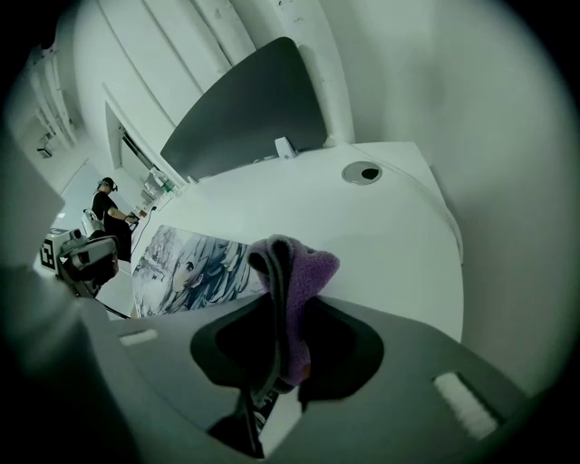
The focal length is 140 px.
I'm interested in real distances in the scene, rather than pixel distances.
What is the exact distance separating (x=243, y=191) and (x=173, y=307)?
0.30 m

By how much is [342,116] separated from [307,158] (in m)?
0.12

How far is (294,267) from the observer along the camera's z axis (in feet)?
0.30

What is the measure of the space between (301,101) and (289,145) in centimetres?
11.1

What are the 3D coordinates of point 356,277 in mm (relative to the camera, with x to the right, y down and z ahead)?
(67, 51, 126)

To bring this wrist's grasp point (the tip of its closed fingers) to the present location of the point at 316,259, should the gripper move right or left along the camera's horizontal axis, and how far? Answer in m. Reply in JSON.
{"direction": "right", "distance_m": 0.026}

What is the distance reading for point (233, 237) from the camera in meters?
0.24

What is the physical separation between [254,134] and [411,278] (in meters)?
0.42

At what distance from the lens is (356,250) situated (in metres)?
0.14

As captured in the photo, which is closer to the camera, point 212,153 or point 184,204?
point 212,153

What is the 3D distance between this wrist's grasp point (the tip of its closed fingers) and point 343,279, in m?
0.07

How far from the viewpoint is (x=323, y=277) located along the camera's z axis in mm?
94

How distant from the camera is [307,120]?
0.807ft

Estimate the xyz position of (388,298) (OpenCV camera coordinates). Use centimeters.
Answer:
(9.1, 6.6, 10.3)

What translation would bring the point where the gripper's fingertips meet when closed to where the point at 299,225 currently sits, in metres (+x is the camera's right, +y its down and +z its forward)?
(0.020, -0.056, 0.089)

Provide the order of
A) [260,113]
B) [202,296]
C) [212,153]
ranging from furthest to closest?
[212,153]
[260,113]
[202,296]

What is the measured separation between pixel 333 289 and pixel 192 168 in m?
0.73

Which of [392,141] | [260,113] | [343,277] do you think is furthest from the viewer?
[260,113]

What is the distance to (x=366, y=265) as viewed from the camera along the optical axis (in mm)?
129

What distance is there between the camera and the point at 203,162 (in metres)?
0.48

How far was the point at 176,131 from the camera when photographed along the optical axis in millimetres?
356

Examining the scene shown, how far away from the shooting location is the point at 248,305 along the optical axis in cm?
7.5

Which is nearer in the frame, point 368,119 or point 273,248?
point 273,248

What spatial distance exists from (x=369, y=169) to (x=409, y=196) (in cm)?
8.5

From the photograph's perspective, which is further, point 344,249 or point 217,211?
point 217,211

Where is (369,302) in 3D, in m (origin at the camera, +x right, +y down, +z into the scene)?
(0.074, 0.070, 0.108)

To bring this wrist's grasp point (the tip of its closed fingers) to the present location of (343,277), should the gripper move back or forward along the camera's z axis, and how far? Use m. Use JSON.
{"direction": "forward", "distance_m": 0.025}
